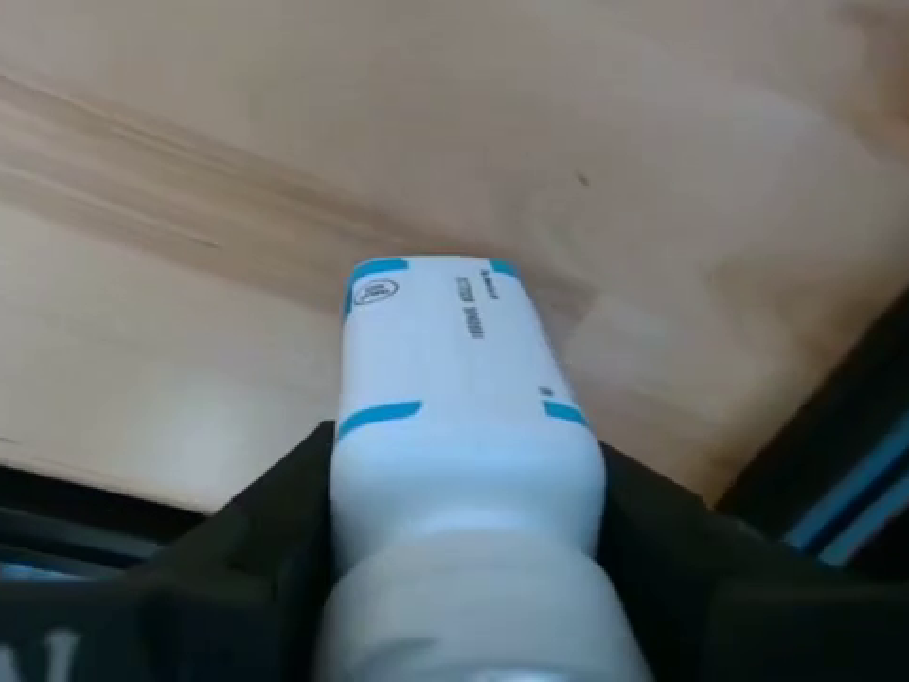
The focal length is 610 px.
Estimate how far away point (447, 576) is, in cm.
6.4
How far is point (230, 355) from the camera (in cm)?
13.5
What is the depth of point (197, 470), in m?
0.153
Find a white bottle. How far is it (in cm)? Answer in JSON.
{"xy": [472, 599], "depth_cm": 6.2}
